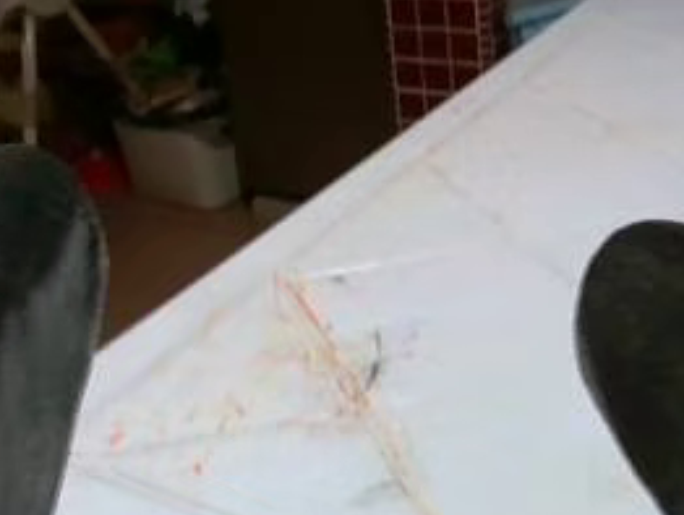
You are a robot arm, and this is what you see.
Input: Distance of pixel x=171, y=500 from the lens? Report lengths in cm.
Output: about 36.1 centimetres
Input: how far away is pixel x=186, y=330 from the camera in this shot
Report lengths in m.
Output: about 0.463 metres
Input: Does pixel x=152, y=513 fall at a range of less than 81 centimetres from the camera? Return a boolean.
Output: true
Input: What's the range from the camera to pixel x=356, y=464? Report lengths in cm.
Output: about 36.9 centimetres
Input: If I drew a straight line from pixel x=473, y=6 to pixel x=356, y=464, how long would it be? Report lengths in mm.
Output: about 1132 millimetres
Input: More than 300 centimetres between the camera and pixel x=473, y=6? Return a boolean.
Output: false
